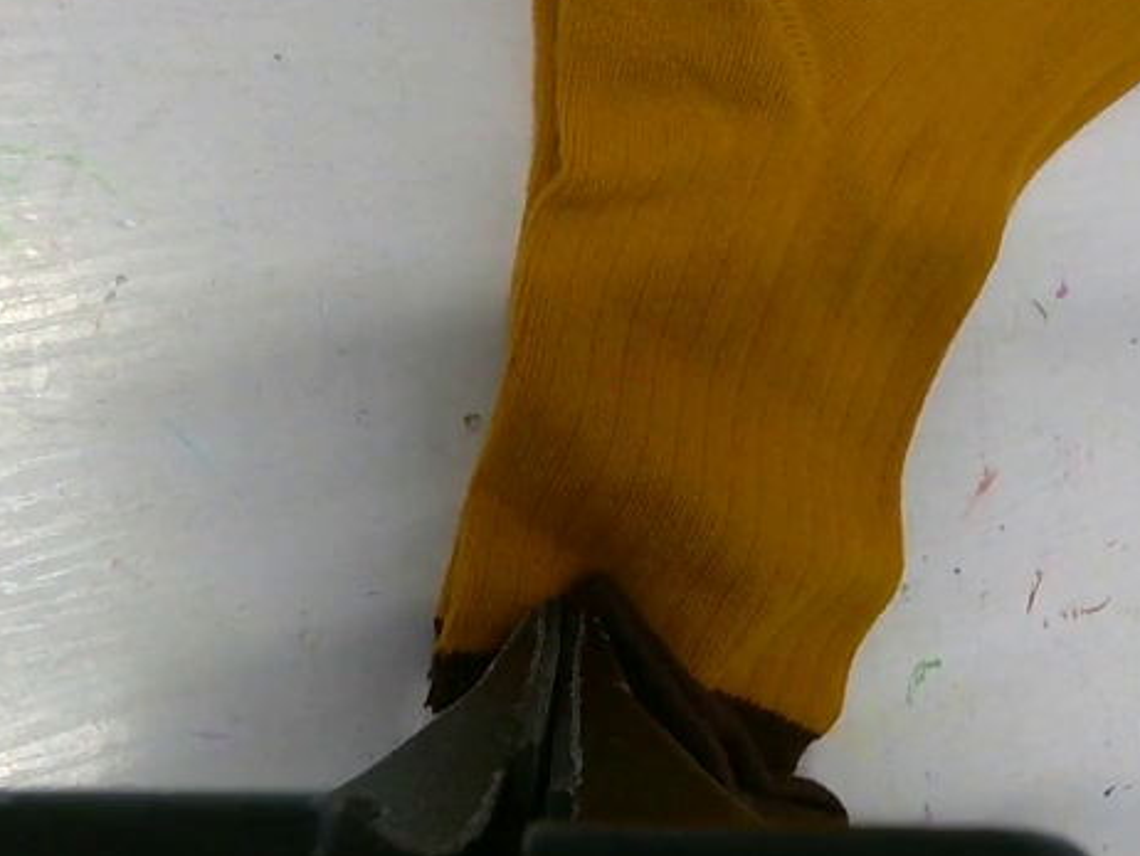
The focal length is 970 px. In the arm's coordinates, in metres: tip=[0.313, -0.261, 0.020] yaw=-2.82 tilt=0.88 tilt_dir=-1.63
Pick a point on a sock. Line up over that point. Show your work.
Sock: at (798, 119)
Going straight down, the gripper lands at: (546, 625)
Offset right in the image: about 0.040 m
Offset up in the image: about 0.083 m
Image right, in the arm's axes = (cos(yaw), sin(yaw)) = (cos(-2.82), sin(-2.82)) = (-0.949, -0.316)
Image up, in the arm's axes = (-sin(yaw), cos(yaw)) = (0.316, -0.949)
Move = offset right * image right + offset up * image up = 0.040 * (-0.949, -0.316) + 0.083 * (0.316, -0.949) = (-0.012, -0.091) m
Target = tip + move = (0.313, -0.261) + (-0.012, -0.091) = (0.301, -0.352) m
Length of the move = sqrt((-0.012)^2 + (-0.091)^2) = 0.092 m
Lined up before moving (within 0.02 m)? 0.092 >= 0.02, so no
